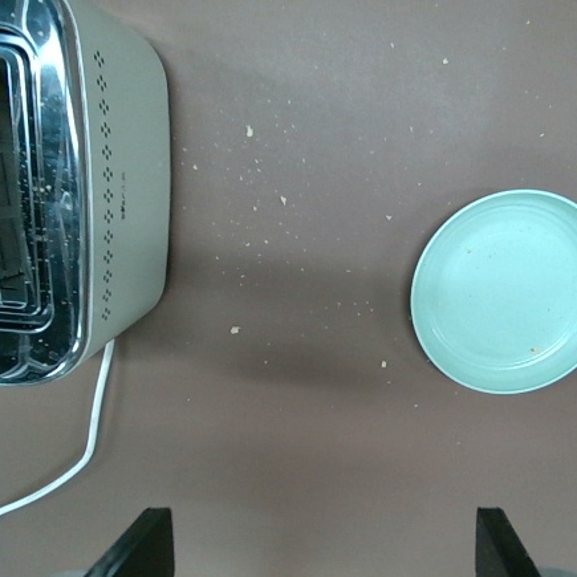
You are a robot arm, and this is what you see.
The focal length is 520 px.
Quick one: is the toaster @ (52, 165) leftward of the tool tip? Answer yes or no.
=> Yes.
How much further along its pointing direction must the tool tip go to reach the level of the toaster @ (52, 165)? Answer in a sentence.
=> Only counting the approach direction, the toaster @ (52, 165) is forward of the fingertip plane by 5.1 inches.
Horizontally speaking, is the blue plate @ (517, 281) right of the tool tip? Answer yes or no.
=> Yes.
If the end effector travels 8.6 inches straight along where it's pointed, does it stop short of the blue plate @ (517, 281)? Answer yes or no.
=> Yes.
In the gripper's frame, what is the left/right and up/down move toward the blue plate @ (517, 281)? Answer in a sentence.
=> The sideways and vertical offset from the gripper's axis to the blue plate @ (517, 281) is 6.5 inches right and 2.9 inches up.
